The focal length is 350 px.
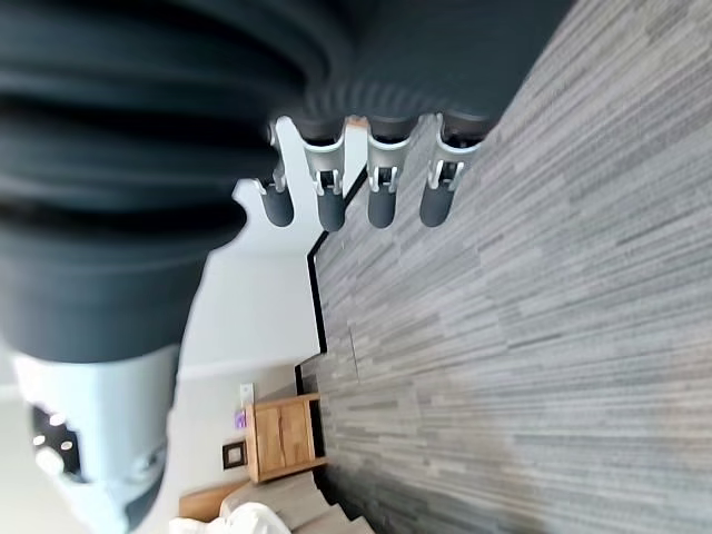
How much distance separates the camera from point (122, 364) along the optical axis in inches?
3.50

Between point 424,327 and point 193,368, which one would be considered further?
point 193,368

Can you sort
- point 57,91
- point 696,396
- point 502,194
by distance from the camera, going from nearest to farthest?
point 57,91 → point 696,396 → point 502,194

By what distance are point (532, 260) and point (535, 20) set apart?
2.822ft

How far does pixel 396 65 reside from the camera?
0.067 metres

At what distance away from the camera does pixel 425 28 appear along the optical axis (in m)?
0.060

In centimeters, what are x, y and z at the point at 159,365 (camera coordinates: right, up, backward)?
(-5.0, -2.3, -9.7)

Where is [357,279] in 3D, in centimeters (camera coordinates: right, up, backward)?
(8.4, 1.9, -158.8)

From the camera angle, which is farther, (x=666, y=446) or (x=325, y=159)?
(x=666, y=446)

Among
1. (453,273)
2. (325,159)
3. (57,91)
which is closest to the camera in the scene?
(57,91)

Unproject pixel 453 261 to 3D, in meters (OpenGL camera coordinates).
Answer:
(0.341, 0.066, -1.049)

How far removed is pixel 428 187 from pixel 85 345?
0.414 ft

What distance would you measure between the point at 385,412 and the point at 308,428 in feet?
2.421

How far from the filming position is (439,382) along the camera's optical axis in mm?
1100

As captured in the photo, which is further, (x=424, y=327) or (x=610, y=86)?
(x=424, y=327)

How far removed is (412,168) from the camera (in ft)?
4.043

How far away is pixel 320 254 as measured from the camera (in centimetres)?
197.8

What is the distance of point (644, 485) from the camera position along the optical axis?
2.044 ft

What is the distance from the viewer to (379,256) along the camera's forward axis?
4.644ft

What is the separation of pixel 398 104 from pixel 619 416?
83.3 centimetres

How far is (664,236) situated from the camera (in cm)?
59.6

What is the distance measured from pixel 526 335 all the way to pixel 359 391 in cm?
88.3
